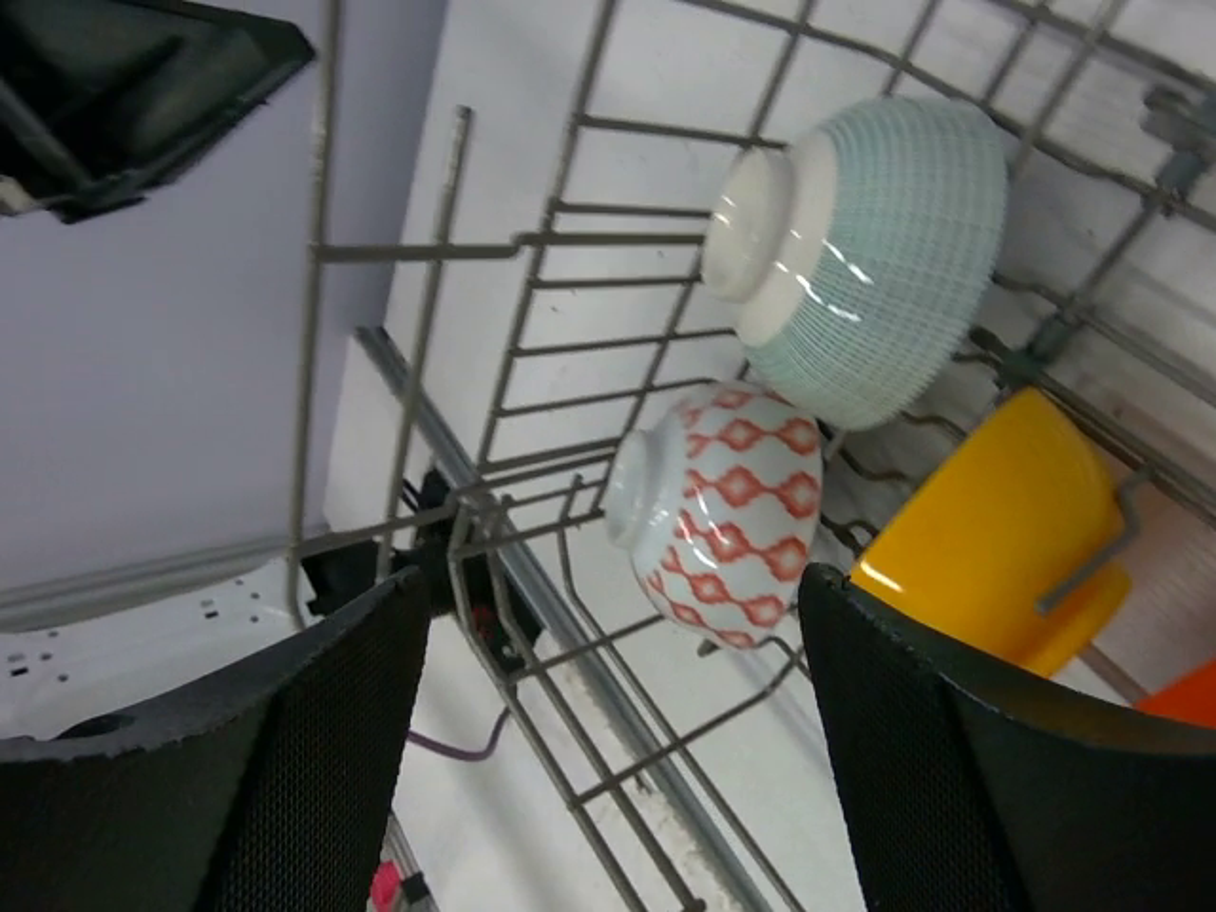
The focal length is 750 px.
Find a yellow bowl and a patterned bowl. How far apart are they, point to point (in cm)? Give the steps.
Yellow bowl: pixel (1019, 508), depth ≈ 21.0 cm
Patterned bowl: pixel (855, 238), depth ≈ 22.0 cm
Offset in the image plane ≈ 9.0 cm
Depth offset = 22.0 - 21.0 = 1.0 cm
Distance = sqrt(offset in the image plane^2 + depth offset^2) = sqrt(9.0^2 + 1.0^2) = 9.1 cm
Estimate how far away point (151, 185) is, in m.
0.254
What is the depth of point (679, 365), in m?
0.445
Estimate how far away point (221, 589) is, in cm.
53.7
